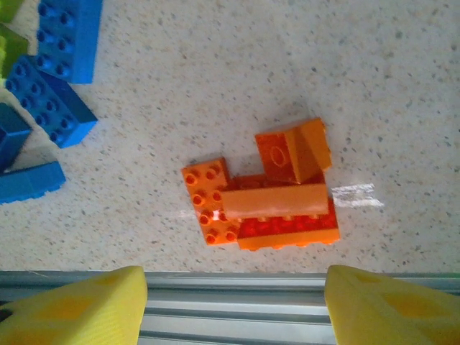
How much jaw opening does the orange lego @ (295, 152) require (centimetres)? ~4.1 cm
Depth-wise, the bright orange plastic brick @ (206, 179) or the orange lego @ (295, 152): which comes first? the orange lego
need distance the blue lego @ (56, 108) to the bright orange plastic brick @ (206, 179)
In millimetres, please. ~121 mm
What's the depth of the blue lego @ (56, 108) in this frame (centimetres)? ~20.2 cm
